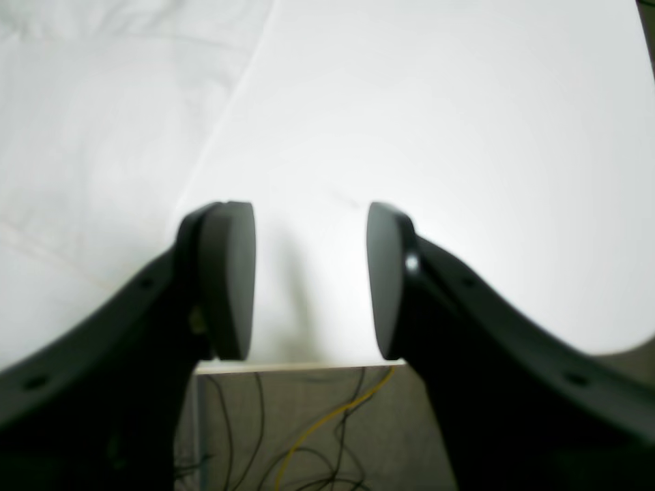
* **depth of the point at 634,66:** 21 centimetres
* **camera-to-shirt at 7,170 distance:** 20 centimetres
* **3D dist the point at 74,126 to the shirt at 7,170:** 4 centimetres
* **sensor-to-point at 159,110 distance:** 20 centimetres
